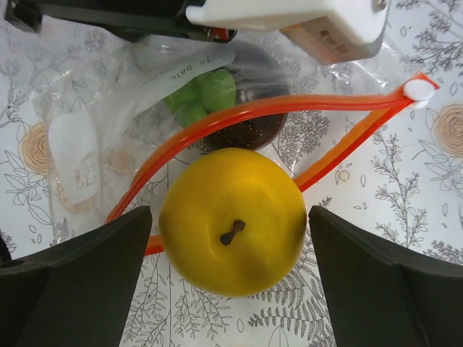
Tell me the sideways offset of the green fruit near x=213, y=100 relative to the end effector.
9 mm left
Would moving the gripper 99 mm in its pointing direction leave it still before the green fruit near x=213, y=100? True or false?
False
